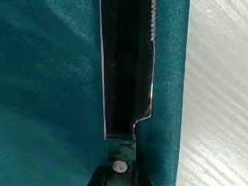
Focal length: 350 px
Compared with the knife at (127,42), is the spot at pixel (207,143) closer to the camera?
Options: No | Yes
No
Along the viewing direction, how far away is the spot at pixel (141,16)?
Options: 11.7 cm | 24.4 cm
11.7 cm
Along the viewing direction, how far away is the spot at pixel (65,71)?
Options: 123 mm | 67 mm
123 mm
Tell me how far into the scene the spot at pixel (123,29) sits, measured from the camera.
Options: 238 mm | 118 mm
118 mm
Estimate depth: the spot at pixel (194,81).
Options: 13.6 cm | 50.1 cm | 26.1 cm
13.6 cm
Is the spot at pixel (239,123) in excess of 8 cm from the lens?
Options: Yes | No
Yes
